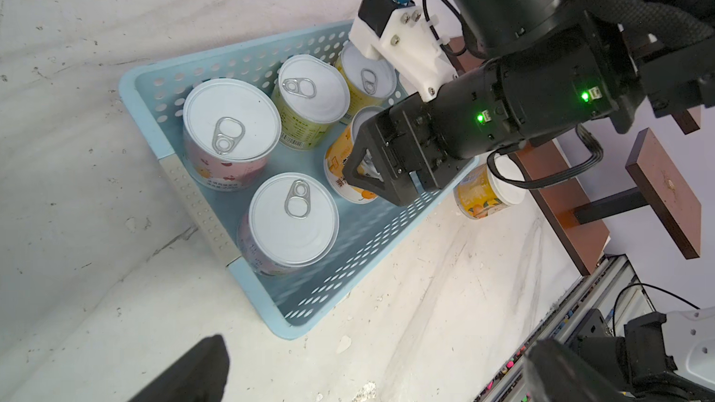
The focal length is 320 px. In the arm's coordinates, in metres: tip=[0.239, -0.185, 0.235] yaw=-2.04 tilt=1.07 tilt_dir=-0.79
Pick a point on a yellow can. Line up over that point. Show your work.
Yellow can: pixel (368, 78)
Going straight down, the gripper lands at: (247, 364)
Error right in the picture ≈ 0.066 m
Error up in the picture ≈ 0.272 m
Picture right, in the arm's axes = (cos(yaw), sin(yaw)) = (cos(-2.04), sin(-2.04)) = (-0.452, -0.892)
Picture up, in the arm's axes = (-sin(yaw), cos(yaw)) = (0.892, -0.452)
Move = error right × picture right + error up × picture up = 0.066 × (-0.452, -0.892) + 0.272 × (0.892, -0.452) = (0.213, -0.182) m
New position = tip + move = (0.239, -0.185) + (0.213, -0.182) = (0.452, -0.367) m
Length of the move = √(0.213² + (-0.182)²) = 0.280 m
Lined up before the move (within 0.02 m)? 0.280 ≥ 0.02, so no
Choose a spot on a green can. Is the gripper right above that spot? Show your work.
Green can: pixel (313, 92)
Going straight down, the gripper lands at: (247, 364)
Error right in the picture ≈ 0.005 m
Error up in the picture ≈ 0.224 m
Picture right, in the arm's axes = (cos(yaw), sin(yaw)) = (cos(-2.04), sin(-2.04)) = (-0.452, -0.892)
Picture up, in the arm's axes = (-sin(yaw), cos(yaw)) = (0.892, -0.452)
Move = error right × picture right + error up × picture up = 0.005 × (-0.452, -0.892) + 0.224 × (0.892, -0.452) = (0.198, -0.106) m
New position = tip + move = (0.239, -0.185) + (0.198, -0.106) = (0.437, -0.291) m
Length of the move = √(0.198² + (-0.106)²) = 0.225 m
Lined up (within 0.02 m)? 0.225 ≥ 0.02, so no
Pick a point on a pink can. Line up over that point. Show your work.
Pink can: pixel (231, 129)
Going straight down, the gripper lands at: (247, 364)
Error right in the picture ≈ -0.056 m
Error up in the picture ≈ 0.158 m
Picture right, in the arm's axes = (cos(yaw), sin(yaw)) = (cos(-2.04), sin(-2.04)) = (-0.452, -0.892)
Picture up, in the arm's axes = (-sin(yaw), cos(yaw)) = (0.892, -0.452)
Move = error right × picture right + error up × picture up = -0.056 × (-0.452, -0.892) + 0.158 × (0.892, -0.452) = (0.166, -0.021) m
New position = tip + move = (0.239, -0.185) + (0.166, -0.021) = (0.405, -0.206) m
Length of the move = √(0.166² + (-0.021)²) = 0.167 m
Lined up before the move (within 0.02 m)? 0.167 ≥ 0.02, so no
